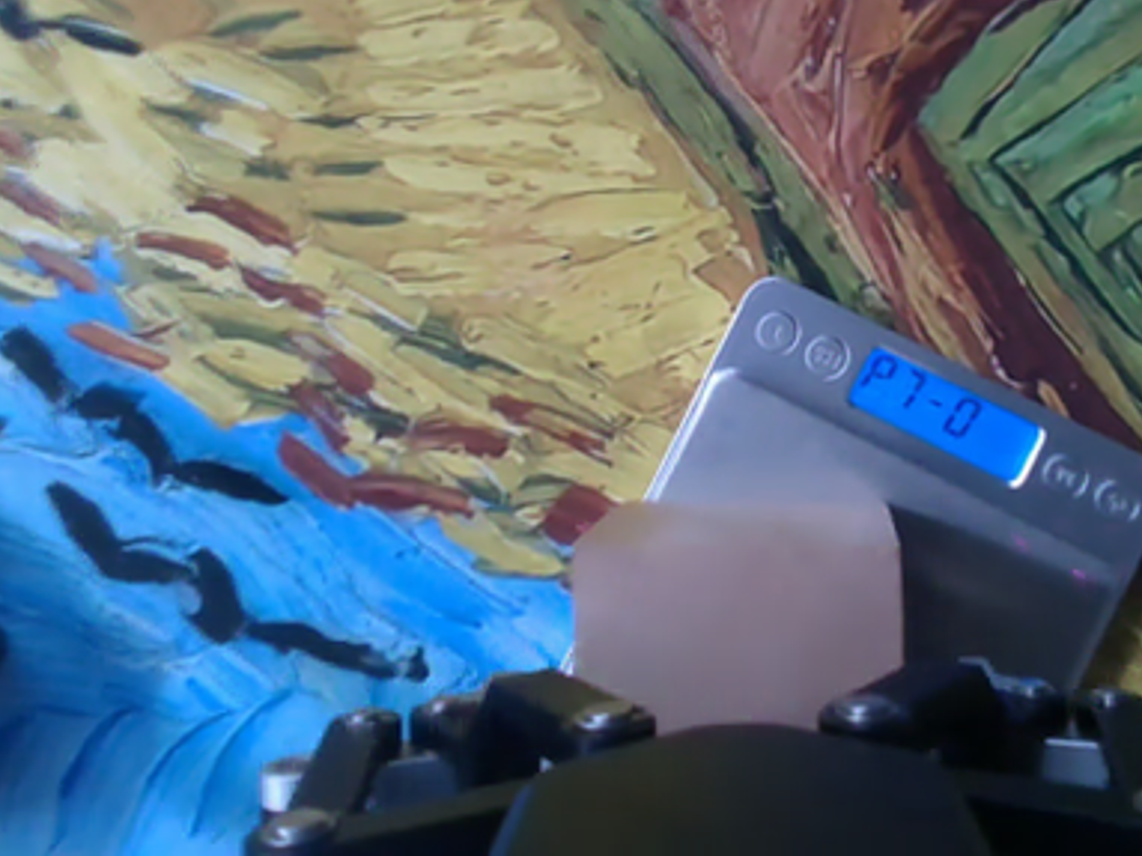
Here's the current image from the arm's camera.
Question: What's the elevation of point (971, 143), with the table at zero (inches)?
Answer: 0.0 inches

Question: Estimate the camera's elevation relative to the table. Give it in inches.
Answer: 12.3 inches

